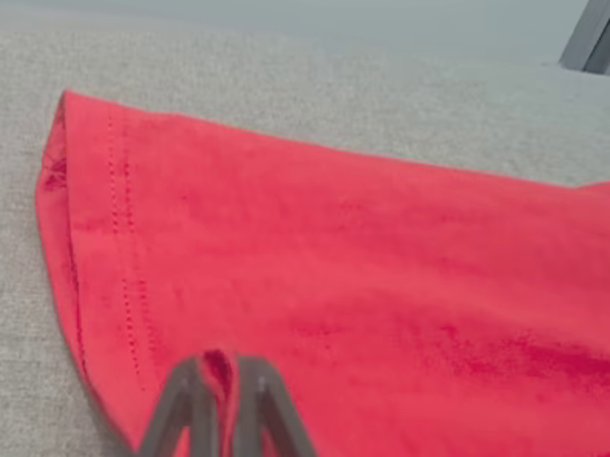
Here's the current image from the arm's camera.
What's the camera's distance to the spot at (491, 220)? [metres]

It's 0.217 metres away.

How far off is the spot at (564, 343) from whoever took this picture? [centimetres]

That's 19.7 centimetres.

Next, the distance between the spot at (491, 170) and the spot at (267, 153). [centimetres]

roughly 9.8 centimetres

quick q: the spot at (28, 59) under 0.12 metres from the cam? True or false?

False.

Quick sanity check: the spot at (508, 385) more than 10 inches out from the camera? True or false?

False.

